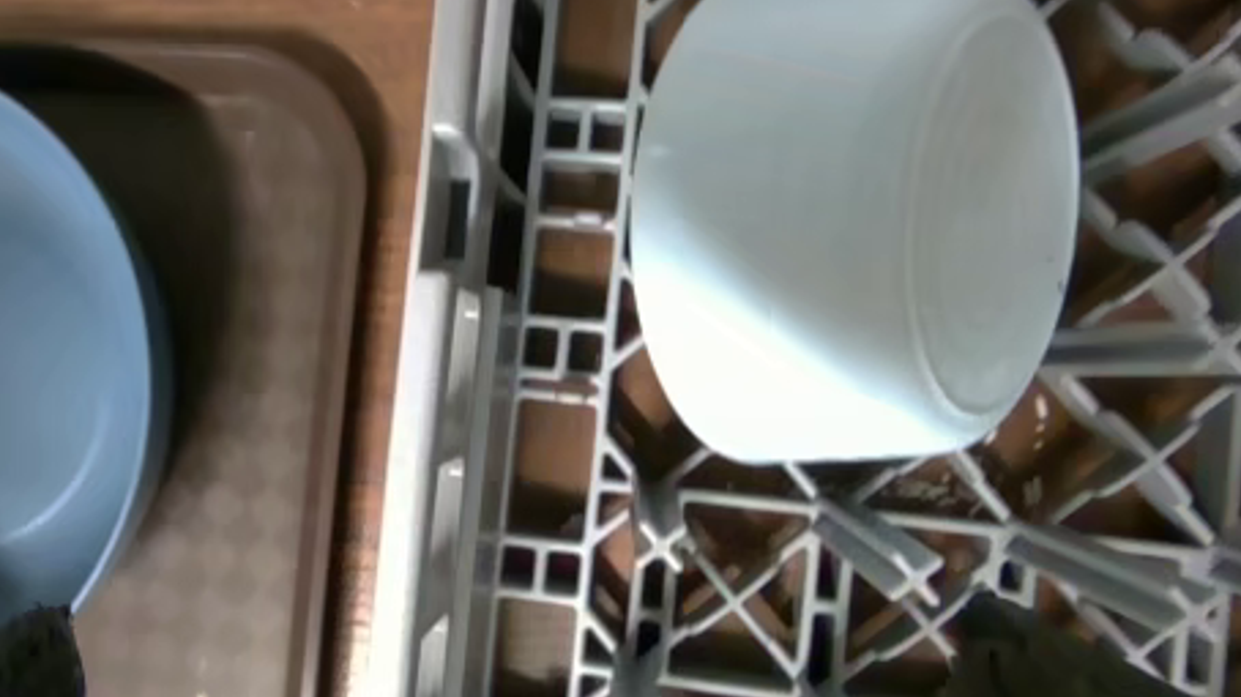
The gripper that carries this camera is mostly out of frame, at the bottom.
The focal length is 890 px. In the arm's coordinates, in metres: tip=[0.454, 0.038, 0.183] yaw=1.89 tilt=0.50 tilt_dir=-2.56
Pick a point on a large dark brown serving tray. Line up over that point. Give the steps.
Large dark brown serving tray: pixel (209, 132)
Where the gripper would land: (586, 505)
Error right in the image: about -0.129 m
Error up in the image: about 0.123 m
Image right, in the arm's axes = (cos(yaw), sin(yaw)) = (cos(1.89), sin(1.89)) = (-0.314, 0.949)
Image up, in the arm's axes = (-sin(yaw), cos(yaw)) = (-0.949, -0.314)
Move = error right * image right + error up * image up = -0.129 * (-0.314, 0.949) + 0.123 * (-0.949, -0.314) = (-0.076, -0.161) m
Goal = tip + move = (0.454, 0.038) + (-0.076, -0.161) = (0.378, -0.123) m
Distance to move = sqrt((-0.076)^2 + (-0.161)^2) = 0.178 m
Lined up before moving (within 0.02 m)? 0.178 >= 0.02, so no
